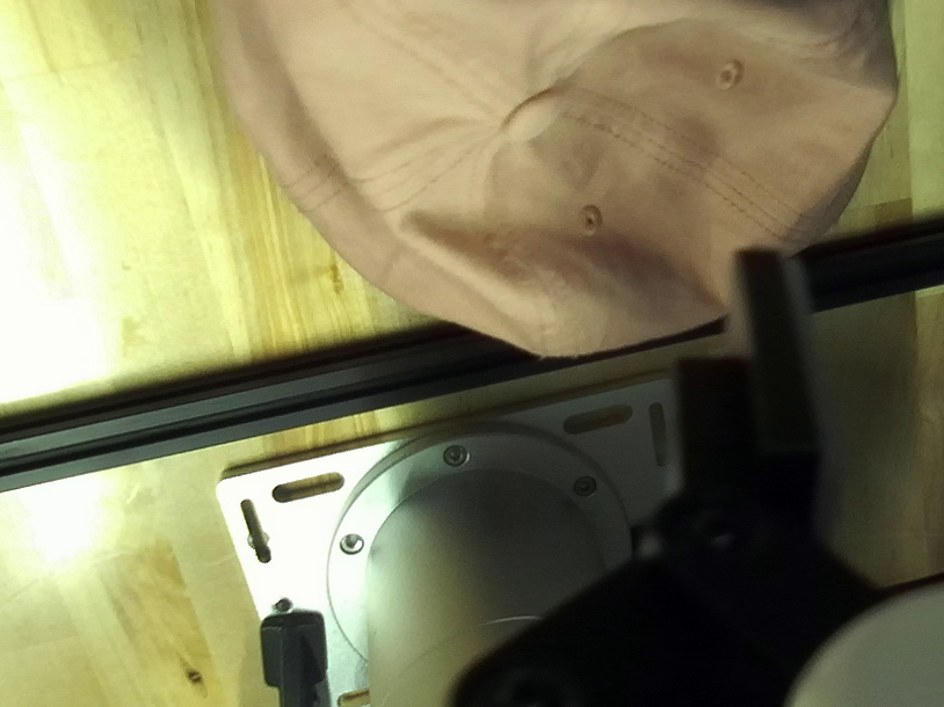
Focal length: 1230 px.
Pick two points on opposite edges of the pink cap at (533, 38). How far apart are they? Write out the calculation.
Physical span ≈ 17.6 cm
Edges: (217, 38), (888, 38)
Apparent span = 888 − 217 = 671 px
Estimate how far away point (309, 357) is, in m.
0.477
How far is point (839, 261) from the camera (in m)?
0.491
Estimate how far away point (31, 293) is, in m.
0.446
